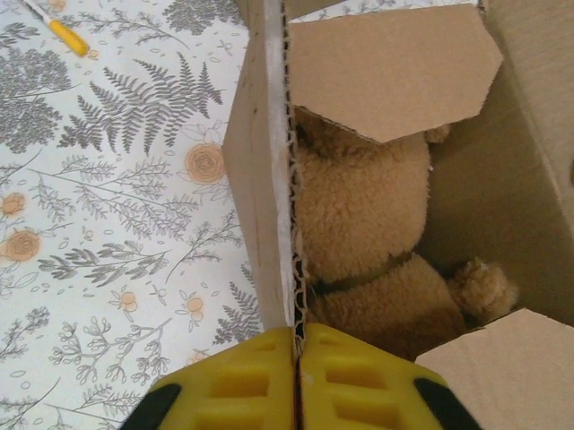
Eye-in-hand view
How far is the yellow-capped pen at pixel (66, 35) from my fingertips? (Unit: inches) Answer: 15.2in
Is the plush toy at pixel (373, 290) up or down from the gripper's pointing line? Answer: down
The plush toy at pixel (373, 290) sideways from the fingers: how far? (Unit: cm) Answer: right by 4.8cm
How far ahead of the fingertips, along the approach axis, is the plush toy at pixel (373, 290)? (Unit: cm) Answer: 10.1cm
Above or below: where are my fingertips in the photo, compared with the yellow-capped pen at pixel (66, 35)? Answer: below
